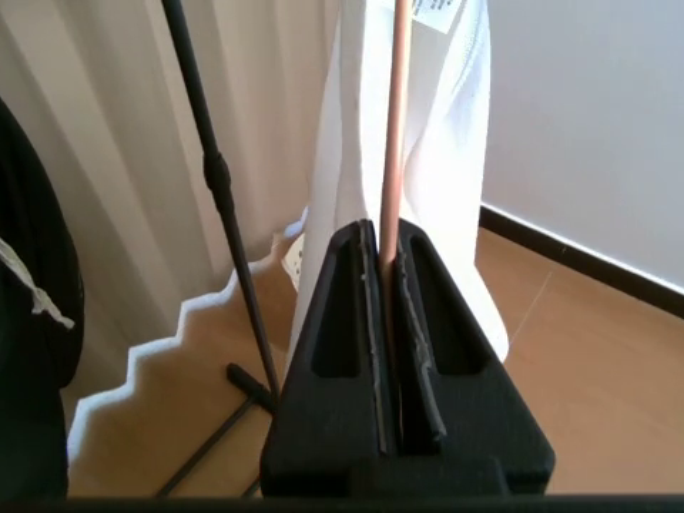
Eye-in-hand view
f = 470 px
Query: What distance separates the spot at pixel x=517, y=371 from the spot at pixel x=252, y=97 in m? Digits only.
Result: 0.941
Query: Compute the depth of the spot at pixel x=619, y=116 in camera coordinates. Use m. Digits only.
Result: 1.037
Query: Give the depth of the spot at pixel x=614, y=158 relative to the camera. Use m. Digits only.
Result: 1.101
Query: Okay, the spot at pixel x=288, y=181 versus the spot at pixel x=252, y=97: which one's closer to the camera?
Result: spot at pixel x=252, y=97
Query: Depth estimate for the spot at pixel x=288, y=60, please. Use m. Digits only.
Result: 1.074
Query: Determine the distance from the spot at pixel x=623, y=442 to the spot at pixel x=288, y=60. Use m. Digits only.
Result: 1.166
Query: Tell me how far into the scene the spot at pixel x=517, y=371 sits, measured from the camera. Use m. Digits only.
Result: 1.183
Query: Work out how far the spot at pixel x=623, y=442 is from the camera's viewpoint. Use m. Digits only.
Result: 1.030
